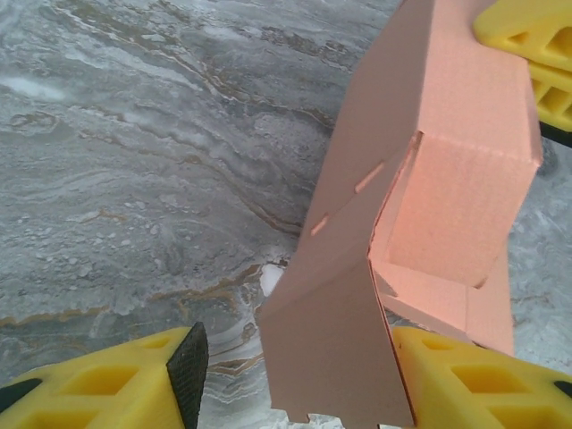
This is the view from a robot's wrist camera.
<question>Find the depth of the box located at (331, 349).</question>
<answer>3.8 inches</answer>
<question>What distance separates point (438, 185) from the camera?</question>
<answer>4.5 inches</answer>
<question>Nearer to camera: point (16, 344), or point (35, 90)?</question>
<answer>point (16, 344)</answer>
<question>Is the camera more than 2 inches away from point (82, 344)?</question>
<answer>yes</answer>
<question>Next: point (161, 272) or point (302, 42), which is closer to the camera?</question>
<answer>point (161, 272)</answer>
